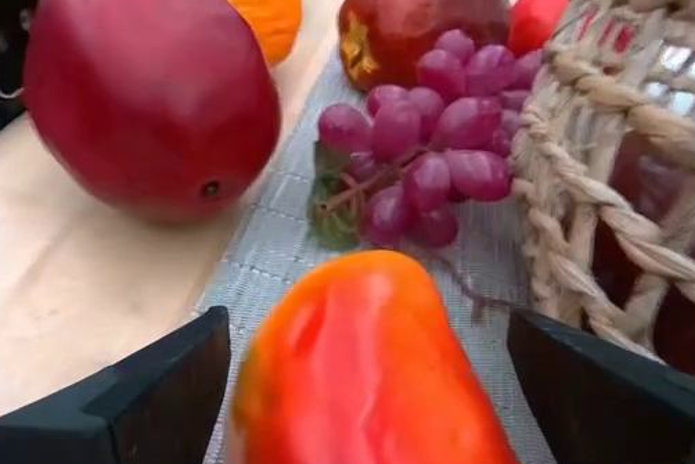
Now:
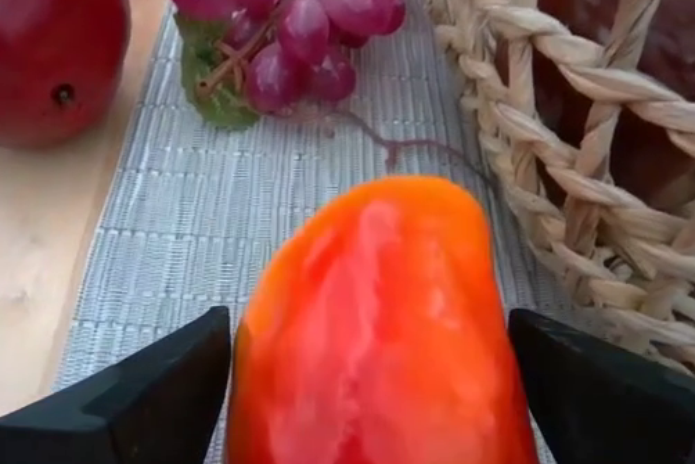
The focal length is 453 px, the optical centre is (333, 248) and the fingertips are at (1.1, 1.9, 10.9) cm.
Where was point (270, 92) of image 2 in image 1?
[383, 227]
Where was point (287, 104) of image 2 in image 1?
[392, 240]
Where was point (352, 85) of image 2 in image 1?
[454, 237]
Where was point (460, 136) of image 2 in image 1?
[526, 292]
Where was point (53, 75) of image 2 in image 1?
[210, 173]
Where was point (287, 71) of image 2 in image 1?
[402, 213]
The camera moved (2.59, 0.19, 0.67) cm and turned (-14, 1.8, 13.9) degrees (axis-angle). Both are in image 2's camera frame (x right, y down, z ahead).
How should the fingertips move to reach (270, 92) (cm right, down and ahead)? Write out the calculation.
Same point in image 1: (383, 227)
Lens distortion: small
With the camera's turn undone = (383, 227) rotated by (14, -1.8, -13.9) degrees = (350, 103)
Disparity in x = 350 − 270 = 80 px
Pixels from centre = 350 − 333 = 17 px
Depth = (focal length × move right − pixels from centre × move ahead) / disparity = (453 × 2.59 − 17 × 0.67) / 80 = (1173.27 − 11.39) / 80 = 1161.88 / 80 = 14.5 cm
Right of the camera = (x − centre x) × depth / focal length = (270 − 333) × 14.5 / 453 = -2.0 cm
Down from the camera = (y − centre y) × depth / focal length = (92 − 248) × 14.5 / 453 = -5.0 cm
Offset = (right, down, depth) − fingertips = (-2.0, -5.0, 14.5) − (1.1, 1.9, 10.9) = (-3.1, -6.9, 3.6) cm
Between the fingers? no
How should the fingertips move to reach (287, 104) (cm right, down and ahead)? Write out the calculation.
Same point in image 1: (392, 240)
Lens distortion: small
With the camera's turn undone = (392, 240) rotated by (14, -1.8, -13.9) degrees = (362, 115)
Disparity in x = 362 − 287 = 75 px
Pixels from centre = 362 − 333 = 29 px
Depth = (focal length × move right − pixels from centre × move ahead) / disparity = (453 × 2.59 − 29 × 0.67) / 75 = (1173.27 − 19.43) / 75 = 1153.84 / 75 = 15.4 cm
Right of the camera = (x − centre x) × depth / focal length = (287 − 333) × 15.4 / 453 = -1.6 cm
Down from the camera = (y − centre y) × depth / focal length = (104 − 248) × 15.4 / 453 = -4.9 cm
Offset = (right, down, depth) − fingertips = (-1.6, -4.9, 15.4) − (1.1, 1.9, 10.9) = (-2.7, -6.8, 4.5) cm
Between the fingers? no
